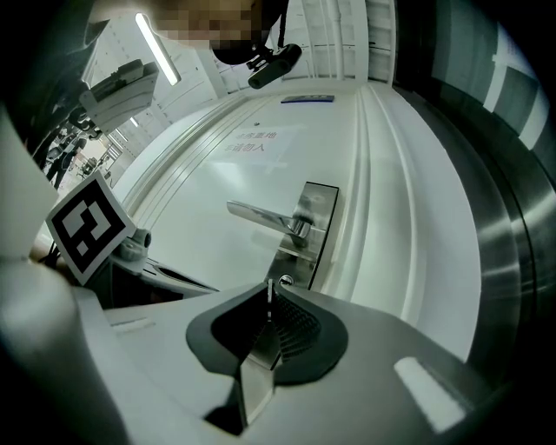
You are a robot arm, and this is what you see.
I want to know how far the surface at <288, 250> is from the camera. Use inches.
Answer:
8.0
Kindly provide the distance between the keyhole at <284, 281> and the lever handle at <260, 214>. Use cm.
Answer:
10.4
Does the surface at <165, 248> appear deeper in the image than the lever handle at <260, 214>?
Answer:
yep
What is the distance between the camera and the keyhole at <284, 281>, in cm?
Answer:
18.2
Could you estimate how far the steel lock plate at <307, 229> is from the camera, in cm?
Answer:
16.3
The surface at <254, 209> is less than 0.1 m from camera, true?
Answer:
nope
